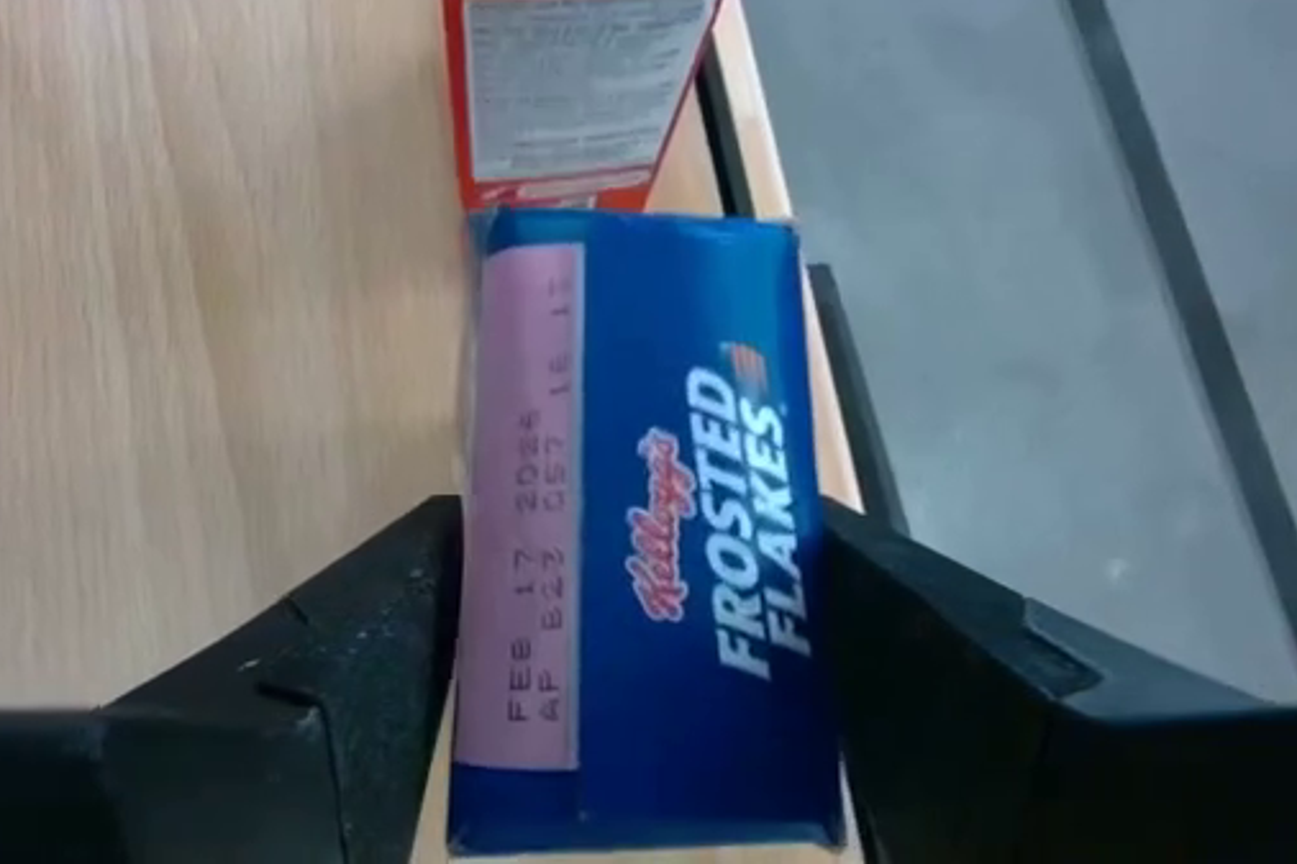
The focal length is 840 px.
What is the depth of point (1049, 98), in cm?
134.7
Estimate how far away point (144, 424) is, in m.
0.201
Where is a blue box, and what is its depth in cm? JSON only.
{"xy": [634, 531], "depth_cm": 8.6}
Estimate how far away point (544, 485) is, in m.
0.087
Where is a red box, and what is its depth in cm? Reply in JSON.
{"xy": [578, 57], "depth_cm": 12.6}
